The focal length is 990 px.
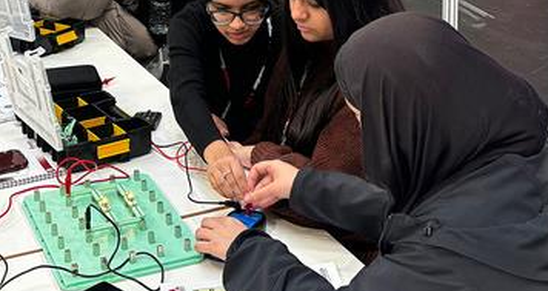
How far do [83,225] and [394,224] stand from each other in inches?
26.9

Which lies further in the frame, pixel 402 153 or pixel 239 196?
pixel 239 196

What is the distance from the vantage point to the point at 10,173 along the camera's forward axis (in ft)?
6.66

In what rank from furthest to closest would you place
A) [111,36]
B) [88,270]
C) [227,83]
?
1. [111,36]
2. [227,83]
3. [88,270]

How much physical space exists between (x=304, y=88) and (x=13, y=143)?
66 cm

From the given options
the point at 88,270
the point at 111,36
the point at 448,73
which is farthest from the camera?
the point at 111,36

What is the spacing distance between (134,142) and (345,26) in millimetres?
519

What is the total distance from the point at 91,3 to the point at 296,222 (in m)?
1.46

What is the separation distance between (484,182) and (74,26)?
1847 mm

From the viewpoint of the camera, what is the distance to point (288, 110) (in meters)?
2.24

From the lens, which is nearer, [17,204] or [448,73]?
[448,73]

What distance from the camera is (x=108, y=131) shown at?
210 centimetres

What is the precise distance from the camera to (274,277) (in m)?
1.51

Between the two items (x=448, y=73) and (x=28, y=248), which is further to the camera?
(x=28, y=248)

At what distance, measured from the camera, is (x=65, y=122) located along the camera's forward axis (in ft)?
6.95

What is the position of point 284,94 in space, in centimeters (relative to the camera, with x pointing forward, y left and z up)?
(225, -2, 12)

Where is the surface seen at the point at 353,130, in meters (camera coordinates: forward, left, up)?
(1.94, -0.15, 0.03)

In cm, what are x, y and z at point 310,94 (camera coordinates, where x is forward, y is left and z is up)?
(214, -8, 11)

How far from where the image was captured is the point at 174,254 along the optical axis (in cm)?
172

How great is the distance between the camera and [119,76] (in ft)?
8.65

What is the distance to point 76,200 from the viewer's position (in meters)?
1.89

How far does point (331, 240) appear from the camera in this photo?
5.93 feet

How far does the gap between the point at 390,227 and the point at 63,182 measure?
85cm
